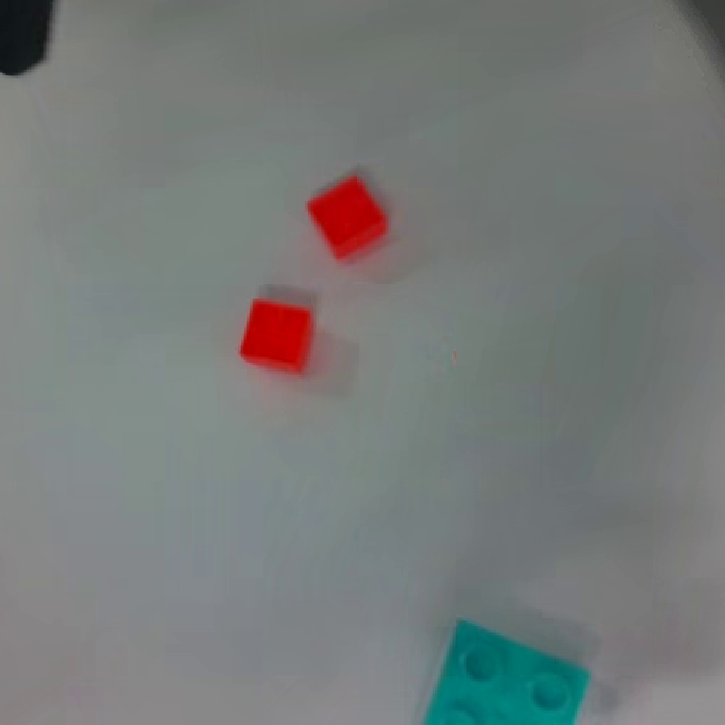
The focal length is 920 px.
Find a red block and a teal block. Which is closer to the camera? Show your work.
Red block: at (278, 339), depth: about 24.4 cm
Teal block: at (498, 679), depth: about 22.1 cm
Depths: 22.1 < 24.4
Closer: teal block
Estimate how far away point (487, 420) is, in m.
0.242
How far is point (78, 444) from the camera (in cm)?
25.7
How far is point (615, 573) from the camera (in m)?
0.228
